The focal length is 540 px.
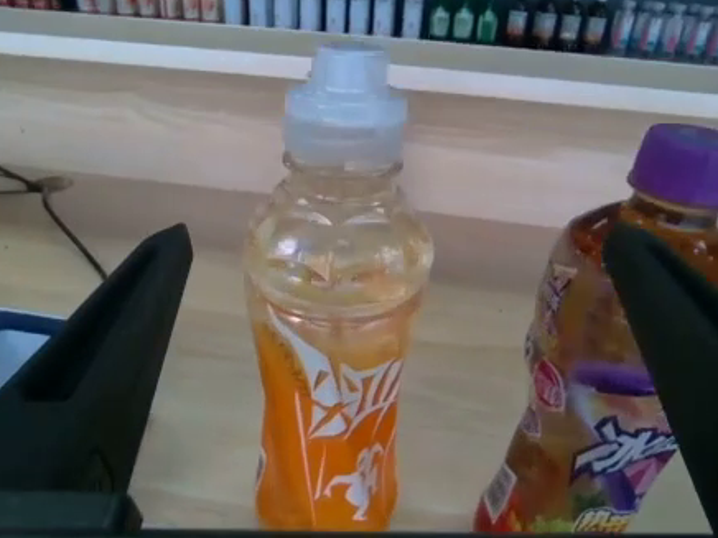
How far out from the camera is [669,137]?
156 mm

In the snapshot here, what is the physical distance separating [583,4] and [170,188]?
4.750 feet

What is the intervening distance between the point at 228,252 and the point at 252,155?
0.126 metres

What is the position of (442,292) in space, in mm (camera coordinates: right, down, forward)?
(63, 17, 407)

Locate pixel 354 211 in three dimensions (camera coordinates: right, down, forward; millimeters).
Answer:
(-1, -17, 157)

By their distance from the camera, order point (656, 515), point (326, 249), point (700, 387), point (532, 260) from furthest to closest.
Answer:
point (532, 260) > point (656, 515) > point (326, 249) > point (700, 387)

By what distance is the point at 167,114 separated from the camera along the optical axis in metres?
0.525

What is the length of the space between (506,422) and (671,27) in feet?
5.077

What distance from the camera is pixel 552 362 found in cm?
18.5

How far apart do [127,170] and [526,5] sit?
1401mm

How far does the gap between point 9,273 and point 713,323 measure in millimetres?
485

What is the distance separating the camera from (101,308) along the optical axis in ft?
0.309

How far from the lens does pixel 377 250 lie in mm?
160

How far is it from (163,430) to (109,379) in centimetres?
24.8

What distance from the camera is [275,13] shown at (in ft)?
5.471

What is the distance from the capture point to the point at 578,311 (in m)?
0.172

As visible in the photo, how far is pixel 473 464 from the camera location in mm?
284

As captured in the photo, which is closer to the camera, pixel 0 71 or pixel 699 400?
pixel 699 400

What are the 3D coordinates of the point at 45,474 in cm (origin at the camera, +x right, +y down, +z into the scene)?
(-3.8, 2.5, 6.6)

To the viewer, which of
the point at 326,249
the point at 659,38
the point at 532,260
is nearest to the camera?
the point at 326,249

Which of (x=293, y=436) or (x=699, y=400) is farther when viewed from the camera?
(x=293, y=436)

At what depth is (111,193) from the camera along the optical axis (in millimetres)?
546

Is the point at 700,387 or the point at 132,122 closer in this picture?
the point at 700,387
